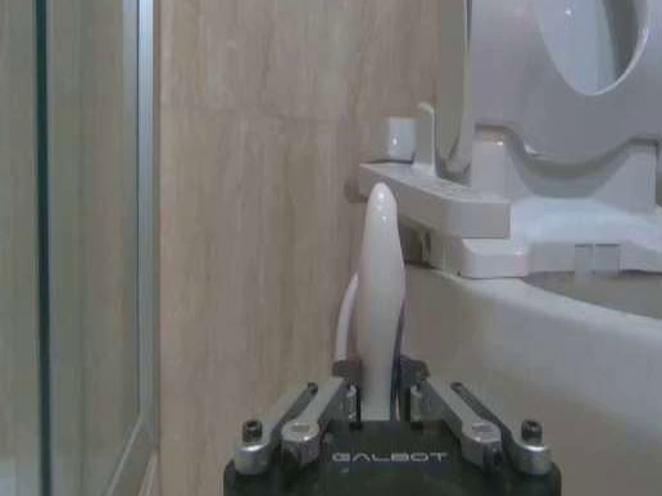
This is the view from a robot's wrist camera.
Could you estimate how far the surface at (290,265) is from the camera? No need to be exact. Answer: The surface at (290,265) has a depth from the camera of 873 millimetres.
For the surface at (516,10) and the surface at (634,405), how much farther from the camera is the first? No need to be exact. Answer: The difference in camera distance, the surface at (516,10) minus the surface at (634,405), is 234 millimetres.
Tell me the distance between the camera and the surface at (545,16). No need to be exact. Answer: Looking through the camera, the surface at (545,16) is about 615 millimetres away.
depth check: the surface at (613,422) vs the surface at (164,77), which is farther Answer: Given the surface at (613,422) and the surface at (164,77), the farther one from the lens is the surface at (164,77).
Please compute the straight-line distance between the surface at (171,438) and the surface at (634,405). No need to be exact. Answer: In the real scene, the surface at (171,438) and the surface at (634,405) are separated by 783 millimetres, point to point.
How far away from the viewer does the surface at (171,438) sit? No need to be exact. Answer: From the lens, the surface at (171,438) is about 831 millimetres away.
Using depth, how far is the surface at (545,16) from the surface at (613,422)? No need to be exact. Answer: From the surface at (545,16) to the surface at (613,422) it is 500 millimetres.
